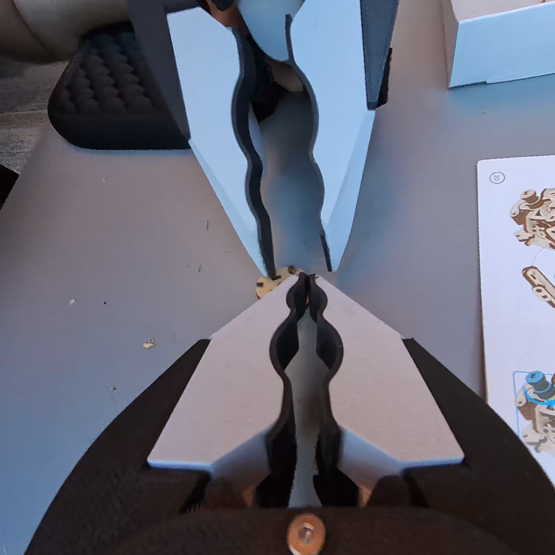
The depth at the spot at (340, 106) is 12.6cm.
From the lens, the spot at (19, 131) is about 181.5cm away.
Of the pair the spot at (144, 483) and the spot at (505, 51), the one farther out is the spot at (505, 51).
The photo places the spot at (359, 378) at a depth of 7.9cm.
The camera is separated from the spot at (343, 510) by 4.9cm.
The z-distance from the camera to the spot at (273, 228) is 18.5cm.
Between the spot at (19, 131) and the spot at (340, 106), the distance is 219.1cm.
